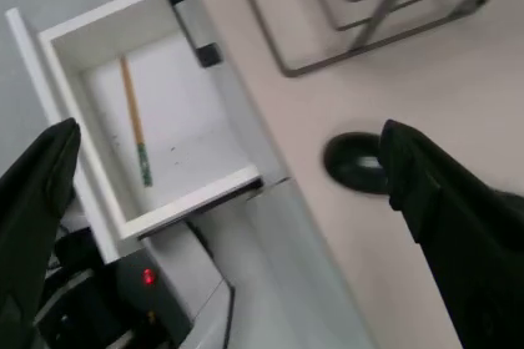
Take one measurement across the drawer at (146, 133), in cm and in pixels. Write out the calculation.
Actual size ≈ 32.8 cm
Opposite edges: (94, 10), (181, 216)
Size in the image = √((181 - 94)² + (216 - 10)²) = 224 px
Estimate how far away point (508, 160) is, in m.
0.268
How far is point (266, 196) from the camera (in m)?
0.526
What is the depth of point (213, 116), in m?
0.695
